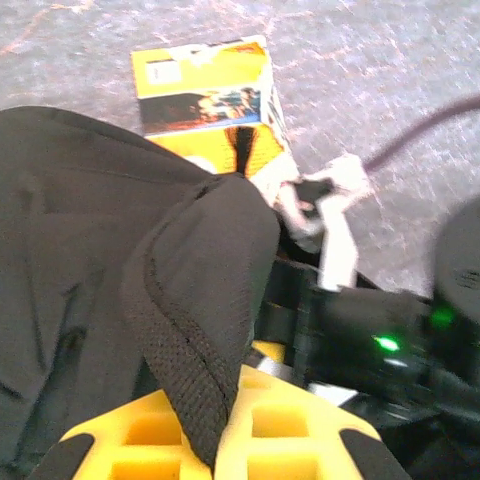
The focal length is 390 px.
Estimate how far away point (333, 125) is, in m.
0.470
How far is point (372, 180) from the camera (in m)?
0.451
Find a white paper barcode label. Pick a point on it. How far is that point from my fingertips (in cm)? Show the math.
Where the fingertips would meet: pixel (217, 386), depth ≈ 9.4 cm
White paper barcode label: pixel (160, 72), depth ≈ 45.9 cm
Ahead = object depth - fingertip depth = 45.9 - 9.4 = 36.5 cm
Right of the fingertips ≈ -6.2 cm
Down from the fingertips ≈ -23.2 cm
Straight-line distance = √(ahead² + right² + down²) = √(36.5² + (-6.2)² + (-23.2)²) = 43.7 cm
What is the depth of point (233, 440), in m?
0.061
